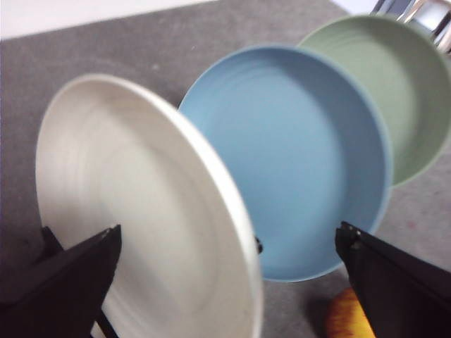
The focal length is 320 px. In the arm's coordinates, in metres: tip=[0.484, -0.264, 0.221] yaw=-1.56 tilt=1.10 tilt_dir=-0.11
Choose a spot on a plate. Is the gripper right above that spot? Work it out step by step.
Plate: at (133, 211)
Going straight down, the gripper lands at: (199, 317)
Gap right in the picture ≈ -0.050 m
Gap up in the picture ≈ 0.067 m
Picture right, in the arm's axes = (cos(yaw), sin(yaw)) = (cos(-1.56), sin(-1.56)) = (0.011, -1.000)
Picture up, in the arm's axes = (-sin(yaw), cos(yaw)) = (1.000, 0.011)
Move = gap right × picture right + gap up × picture up = -0.050 × (0.011, -1.000) + 0.067 × (1.000, 0.011) = (0.066, 0.051) m
Target = tip + move = (0.484, -0.264) + (0.066, 0.051) = (0.550, -0.213) m
Distance to move = √(0.066² + 0.051²) = 0.083 m
Lined up (within 0.02 m)? 0.083 ≥ 0.02, so no
